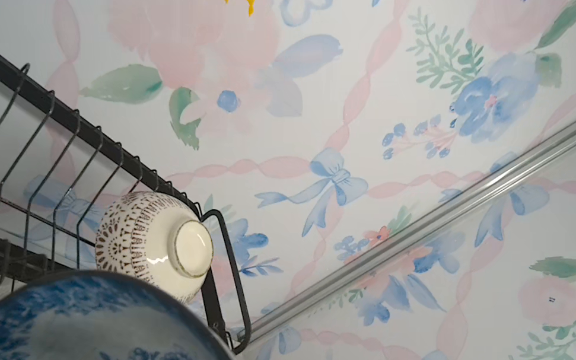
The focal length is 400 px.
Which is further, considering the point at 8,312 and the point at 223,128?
the point at 223,128

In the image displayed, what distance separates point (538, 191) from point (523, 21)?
32.5cm

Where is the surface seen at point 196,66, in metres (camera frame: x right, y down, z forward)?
(-0.111, -0.121, 0.498)

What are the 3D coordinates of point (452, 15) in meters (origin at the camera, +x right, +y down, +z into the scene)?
(0.213, -0.193, 0.568)

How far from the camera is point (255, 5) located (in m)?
0.481

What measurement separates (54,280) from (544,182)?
0.879 metres

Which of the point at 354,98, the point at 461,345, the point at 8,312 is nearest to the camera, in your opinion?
the point at 8,312

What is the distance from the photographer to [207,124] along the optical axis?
1.815ft

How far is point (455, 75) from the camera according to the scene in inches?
25.04

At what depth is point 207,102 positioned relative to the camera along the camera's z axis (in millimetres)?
532

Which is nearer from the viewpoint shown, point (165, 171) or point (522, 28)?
point (165, 171)

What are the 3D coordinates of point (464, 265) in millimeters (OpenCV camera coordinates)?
(346, 163, 780)

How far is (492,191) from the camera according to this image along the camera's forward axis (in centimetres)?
81.6

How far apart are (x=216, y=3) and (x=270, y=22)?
0.065 metres

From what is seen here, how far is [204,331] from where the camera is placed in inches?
3.81

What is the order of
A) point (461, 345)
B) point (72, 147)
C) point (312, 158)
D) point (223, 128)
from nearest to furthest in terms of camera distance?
1. point (72, 147)
2. point (223, 128)
3. point (312, 158)
4. point (461, 345)

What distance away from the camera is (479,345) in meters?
0.692

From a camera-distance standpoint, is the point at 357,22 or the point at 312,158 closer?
the point at 357,22

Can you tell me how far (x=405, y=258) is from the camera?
84.9cm

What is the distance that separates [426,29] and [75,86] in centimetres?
44.2

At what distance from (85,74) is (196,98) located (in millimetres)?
127

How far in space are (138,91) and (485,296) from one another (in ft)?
2.192

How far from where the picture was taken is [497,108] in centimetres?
71.2
